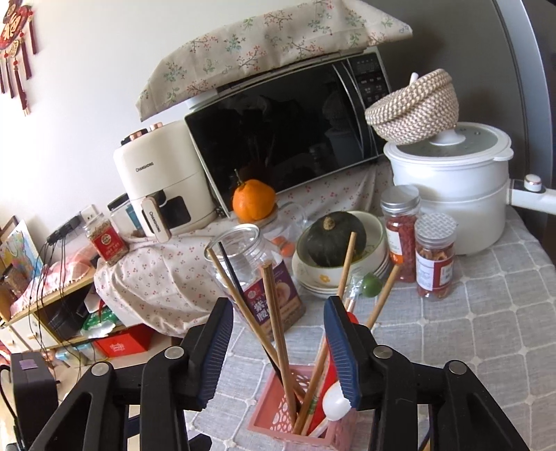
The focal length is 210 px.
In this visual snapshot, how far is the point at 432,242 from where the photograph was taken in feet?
0.901

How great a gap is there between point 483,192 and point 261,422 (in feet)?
1.326

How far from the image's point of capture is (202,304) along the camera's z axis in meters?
0.671

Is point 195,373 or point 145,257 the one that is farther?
point 145,257

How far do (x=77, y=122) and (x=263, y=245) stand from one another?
0.929m

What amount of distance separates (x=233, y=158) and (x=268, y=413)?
0.479 m

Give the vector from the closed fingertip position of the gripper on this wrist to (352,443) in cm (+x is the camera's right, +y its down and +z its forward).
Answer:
(8.0, 19.6, 7.1)

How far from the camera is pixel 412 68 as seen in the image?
56.2 cm

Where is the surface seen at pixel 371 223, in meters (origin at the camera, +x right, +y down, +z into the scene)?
(0.156, -0.015, 0.414)

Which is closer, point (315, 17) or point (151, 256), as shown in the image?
point (315, 17)

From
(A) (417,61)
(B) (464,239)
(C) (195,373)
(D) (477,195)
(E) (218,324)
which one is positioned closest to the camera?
(C) (195,373)

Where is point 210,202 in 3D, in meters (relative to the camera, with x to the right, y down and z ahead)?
(-0.185, -0.083, 0.668)

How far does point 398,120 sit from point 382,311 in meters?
0.300

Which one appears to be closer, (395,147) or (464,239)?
(464,239)

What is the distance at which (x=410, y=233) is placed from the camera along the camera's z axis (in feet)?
1.060

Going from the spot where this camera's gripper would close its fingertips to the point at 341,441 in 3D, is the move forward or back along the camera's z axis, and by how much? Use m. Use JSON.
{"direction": "forward", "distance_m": 0.047}

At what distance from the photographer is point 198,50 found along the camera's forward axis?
398mm

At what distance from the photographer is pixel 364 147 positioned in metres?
0.544

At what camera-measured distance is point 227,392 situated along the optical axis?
317mm

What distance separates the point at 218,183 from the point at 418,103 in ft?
1.410

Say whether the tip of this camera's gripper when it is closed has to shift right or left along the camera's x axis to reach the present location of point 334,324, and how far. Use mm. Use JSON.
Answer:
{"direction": "right", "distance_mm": 22}

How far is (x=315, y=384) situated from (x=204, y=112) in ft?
1.674

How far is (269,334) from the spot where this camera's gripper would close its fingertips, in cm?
27.1

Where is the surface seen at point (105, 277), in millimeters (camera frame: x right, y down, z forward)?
(-518, 132, 626)

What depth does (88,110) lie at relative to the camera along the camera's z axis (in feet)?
2.201

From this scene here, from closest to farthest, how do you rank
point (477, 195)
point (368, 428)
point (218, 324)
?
point (218, 324) → point (368, 428) → point (477, 195)

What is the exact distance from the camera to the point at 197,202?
0.639 meters
